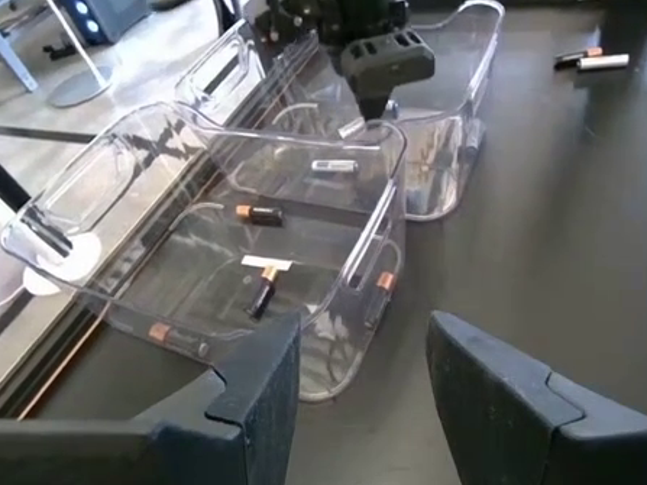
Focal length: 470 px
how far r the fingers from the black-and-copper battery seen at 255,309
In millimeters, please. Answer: From the end effector fingertips to the black-and-copper battery seen at 255,309 it is 257mm.
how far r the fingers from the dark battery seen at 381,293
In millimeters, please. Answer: From the end effector fingertips to the dark battery seen at 381,293 it is 226mm.
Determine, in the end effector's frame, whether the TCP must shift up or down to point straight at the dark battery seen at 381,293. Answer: For pointing at the dark battery seen at 381,293, the required vertical shift in the gripper frame is down.
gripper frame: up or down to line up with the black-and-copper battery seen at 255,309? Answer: In the gripper's frame, the vertical direction toward the black-and-copper battery seen at 255,309 is down.
